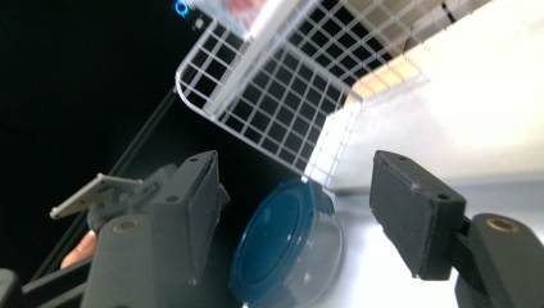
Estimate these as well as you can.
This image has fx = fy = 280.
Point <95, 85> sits 111.0 cm from the camera.
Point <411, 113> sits 30.4 cm from the camera.
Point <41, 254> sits 92.4 cm from the camera.
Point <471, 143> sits 22.0 cm from the camera.
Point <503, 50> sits 24.1 cm from the camera.
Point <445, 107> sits 26.4 cm from the camera.
